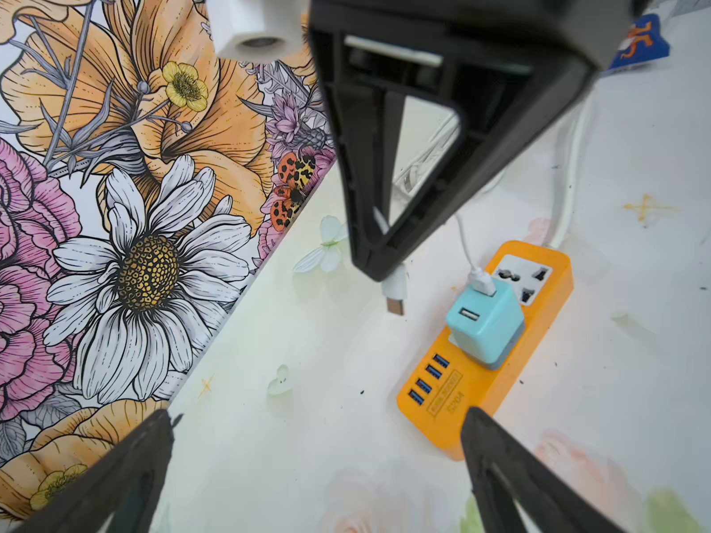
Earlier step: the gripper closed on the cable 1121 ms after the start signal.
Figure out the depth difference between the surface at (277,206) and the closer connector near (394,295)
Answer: 43.1 centimeters.
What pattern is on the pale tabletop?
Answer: Faint flowers and leaves
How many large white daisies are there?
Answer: One
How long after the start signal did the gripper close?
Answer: 1121 ms
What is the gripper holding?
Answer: A white cable with a metal plug
